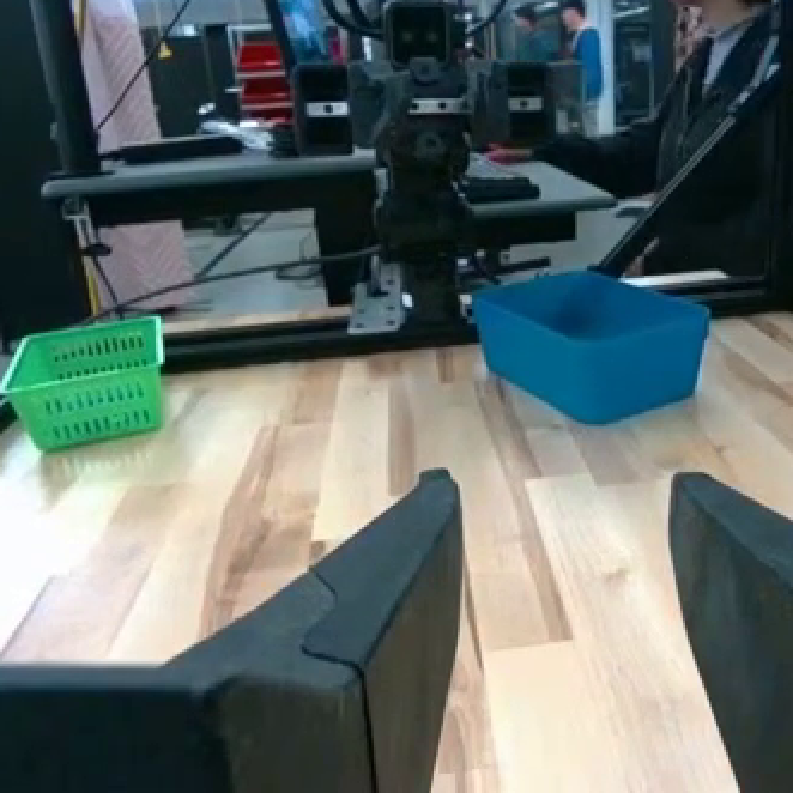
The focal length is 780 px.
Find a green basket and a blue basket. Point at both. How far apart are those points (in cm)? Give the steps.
Green basket: pixel (94, 408), depth: about 58.3 cm
Blue basket: pixel (578, 346), depth: about 54.1 cm
Gap in the image plane: about 36.3 cm
Depth gap = 58.3 - 54.1 = 4.2 cm
Distance = sqrt(gap in the image plane^2 + depth gap^2) = sqrt(36.3^2 + 4.2^2) = 36.5 cm
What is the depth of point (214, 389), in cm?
68.3
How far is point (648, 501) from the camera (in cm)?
46.4
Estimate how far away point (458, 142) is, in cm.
59.9
